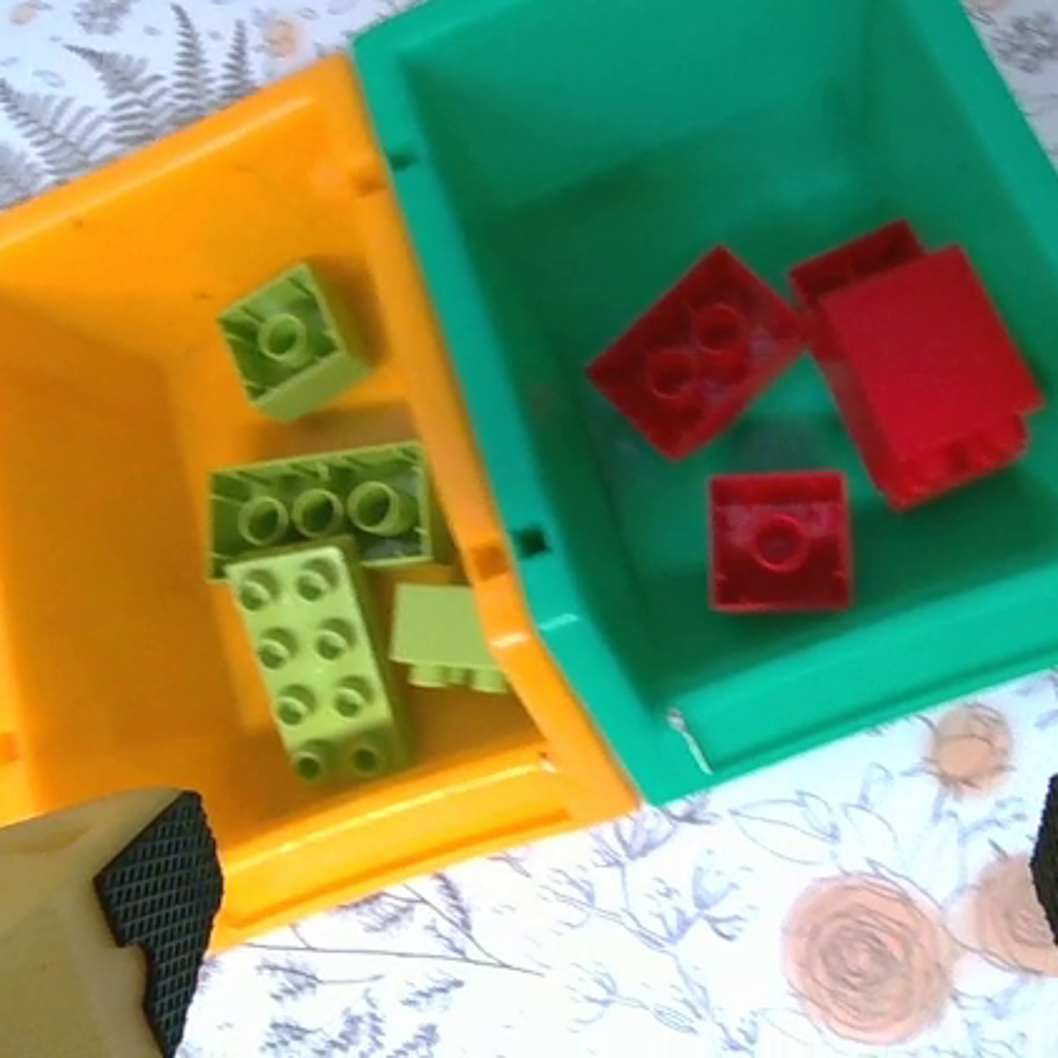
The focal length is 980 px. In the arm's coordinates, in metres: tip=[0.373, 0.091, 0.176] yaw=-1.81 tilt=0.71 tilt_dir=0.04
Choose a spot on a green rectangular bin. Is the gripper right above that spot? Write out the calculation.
Green rectangular bin: at (743, 66)
Where the gripper would land: (755, 750)
Gap right in the image ≈ 0.005 m
Gap up in the image ≈ 0.174 m
Image right, in the arm's axes = (cos(yaw), sin(yaw)) = (cos(-1.81), sin(-1.81)) = (-0.237, -0.972)
Image up, in the arm's axes = (-sin(yaw), cos(yaw)) = (0.972, -0.237)
Move = gap right × image right + gap up × image up = 0.005 × (-0.237, -0.972) + 0.174 × (0.972, -0.237) = (0.168, -0.046) m
New position = tip + move = (0.373, 0.091) + (0.168, -0.046) = (0.541, 0.045) m
Distance to move = √(0.168² + (-0.046)²) = 0.174 m
Lined up (within 0.02 m)? 0.174 ≥ 0.02, so no
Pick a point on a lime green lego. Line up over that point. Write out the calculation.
Lime green lego: at (292, 337)
Where the gripper would land: (755, 750)
Gap right in the image ≈ -0.126 m
Gap up in the image ≈ 0.112 m
Image right, in the arm's axes = (cos(yaw), sin(yaw)) = (cos(-1.81), sin(-1.81)) = (-0.237, -0.972)
Image up, in the arm's axes = (-sin(yaw), cos(yaw)) = (0.972, -0.237)
Move = gap right × image right + gap up × image up = -0.126 × (-0.237, -0.972) + 0.112 × (0.972, -0.237) = (0.139, 0.096) m
New position = tip + move = (0.373, 0.091) + (0.139, 0.096) = (0.512, 0.187) m
Distance to move = √(0.139² + 0.096²) = 0.169 m
Lined up before moving (within 0.02 m)? 0.169 ≥ 0.02, so no
